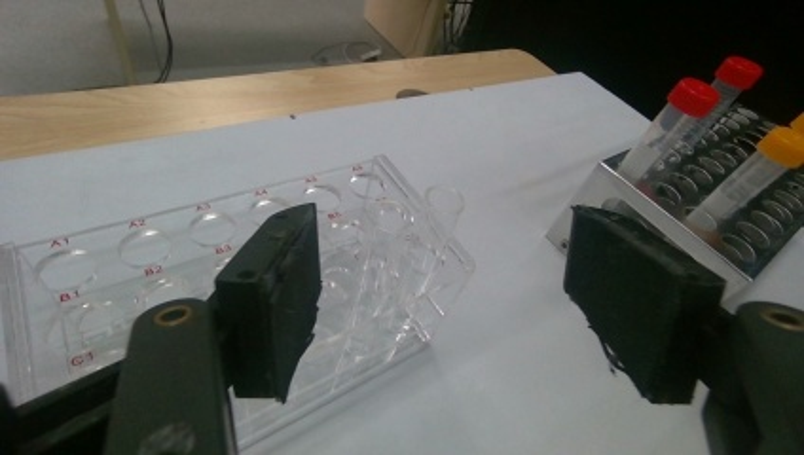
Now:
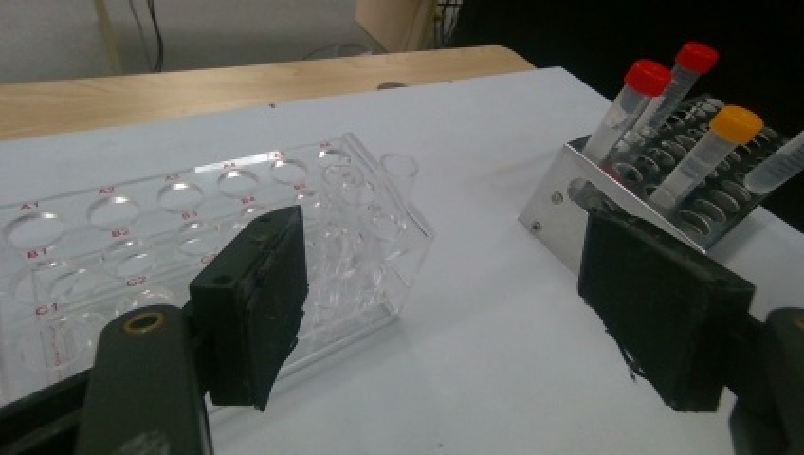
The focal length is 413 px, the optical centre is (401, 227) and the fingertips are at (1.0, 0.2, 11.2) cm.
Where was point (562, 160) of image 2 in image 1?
[596, 179]
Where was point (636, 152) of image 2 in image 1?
[672, 170]
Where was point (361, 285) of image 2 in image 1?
[395, 315]
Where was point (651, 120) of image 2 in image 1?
[686, 135]
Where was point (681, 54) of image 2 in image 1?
[722, 68]
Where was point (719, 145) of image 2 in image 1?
[767, 167]
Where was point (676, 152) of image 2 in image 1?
[713, 170]
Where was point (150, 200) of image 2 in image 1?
[182, 232]
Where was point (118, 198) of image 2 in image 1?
[149, 231]
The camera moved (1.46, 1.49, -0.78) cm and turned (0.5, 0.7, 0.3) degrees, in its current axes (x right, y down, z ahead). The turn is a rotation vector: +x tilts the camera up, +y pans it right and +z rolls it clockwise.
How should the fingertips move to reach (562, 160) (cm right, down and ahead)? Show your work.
Match in image 1: (596, 179)
Lens distortion: small
Without the rotation = (596, 179) rotated by (-0.5, -0.7, -0.3) degrees = (589, 182)
Parallax in x = 589 − 562 = 27 px
Pixels from centre = 589 − 401 = 188 px
Depth = (focal length × move right − pixels from centre × move ahead) / parallax = (413 × 1.46 − 188 × (-0.78)) / 27 = (602.98 − (-146.64)) / 27 = 749.62 / 27 = 27.8 cm
Right of the camera = (x − centre x) × depth / focal length = (562 − 401) × 27.8 / 413 = 10.8 cm
Down from the camera = (y − centre y) × depth / focal length = (160 − 227) × 27.8 / 413 = -4.5 cm
From the fingertips = (right, down, depth) − fingertips = (10.8, -4.5, 27.8) − (1.0, 0.2, 11.2) = (9.8, -4.7, 16.6) cm
Between the fingers? no
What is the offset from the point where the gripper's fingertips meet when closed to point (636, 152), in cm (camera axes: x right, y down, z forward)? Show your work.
Match in image 1: (672, 170)
Lens distortion: small
Without the rotation = (672, 170) rotated by (-0.5, -0.7, -0.3) degrees = (664, 173)
Parallax in x = 664 − 636 = 28 px
Pixels from centre = 664 − 401 = 263 px
Depth = (focal length × move right − pixels from centre × move ahead) / parallax = (413 × 1.46 − 263 × (-0.78)) / 28 = (602.98 − (-205.14)) / 28 = 808.12 / 28 = 28.9 cm
Right of the camera = (x − centre x) × depth / focal length = (636 − 401) × 28.9 / 413 = 16.4 cm
Down from the camera = (y − centre y) × depth / focal length = (152 − 227) × 28.9 / 413 = -5.2 cm
From the fingertips = (right, down, depth) − fingertips = (16.4, -5.2, 28.9) − (1.0, 0.2, 11.2) = (15.4, -5.4, 17.7) cm
Between the fingers? no
